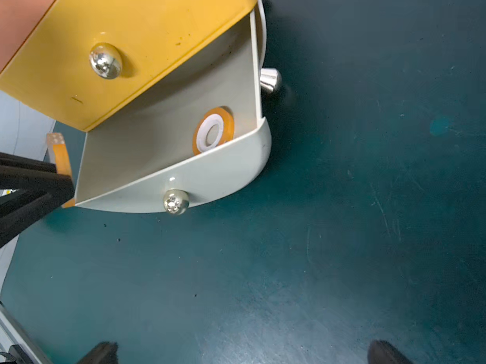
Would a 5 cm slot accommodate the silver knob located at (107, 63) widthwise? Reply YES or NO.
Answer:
YES.
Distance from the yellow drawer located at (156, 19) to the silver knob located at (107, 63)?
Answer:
Roughly 4.8 cm.
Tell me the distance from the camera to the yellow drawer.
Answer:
Roughly 18.6 cm.
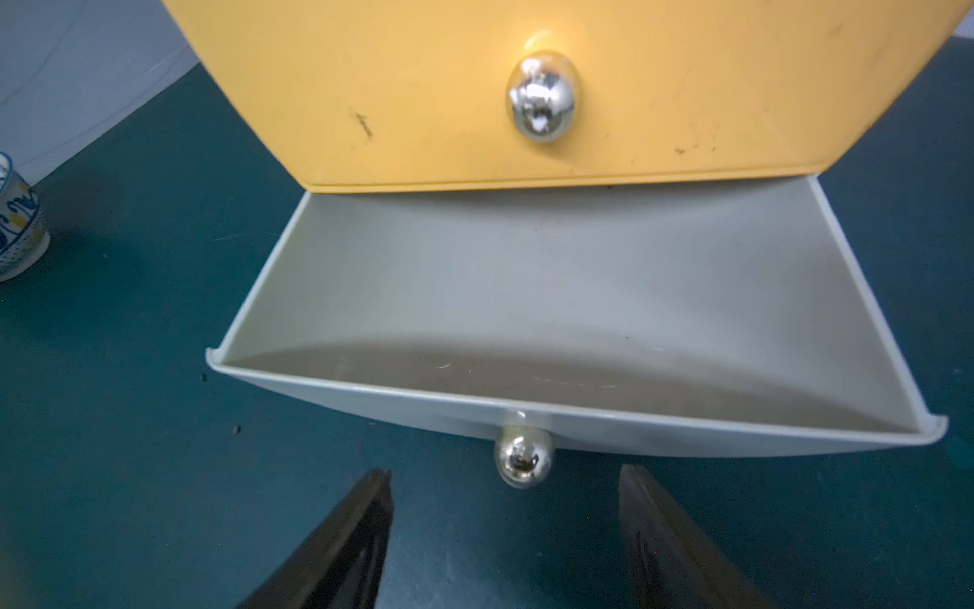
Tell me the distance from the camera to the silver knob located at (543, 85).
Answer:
Roughly 9.8 cm.
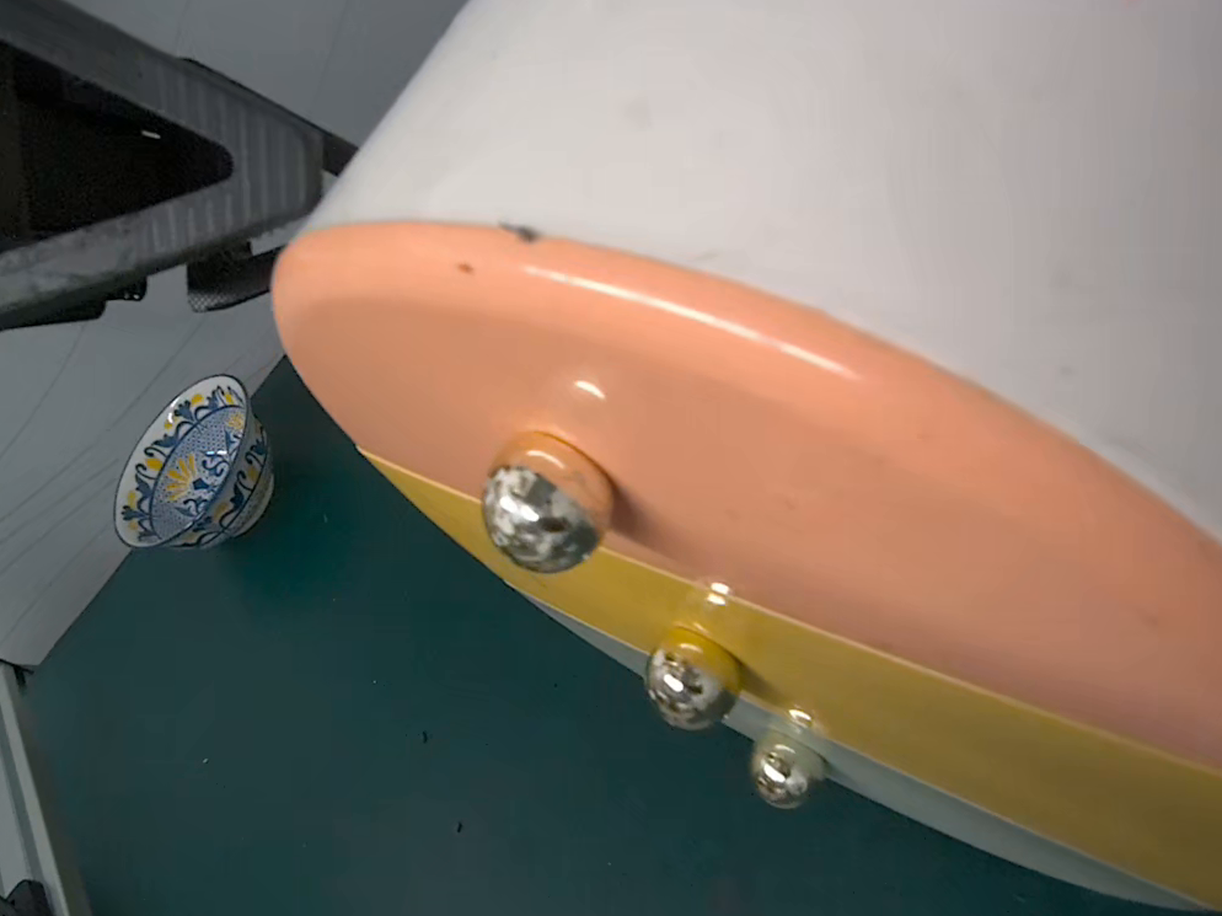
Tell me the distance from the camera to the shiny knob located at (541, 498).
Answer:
Roughly 11.1 cm.
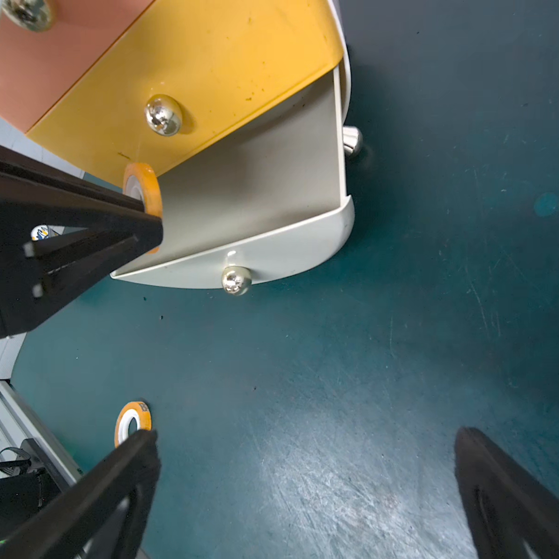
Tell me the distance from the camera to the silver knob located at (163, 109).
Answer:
Roughly 19.8 cm.
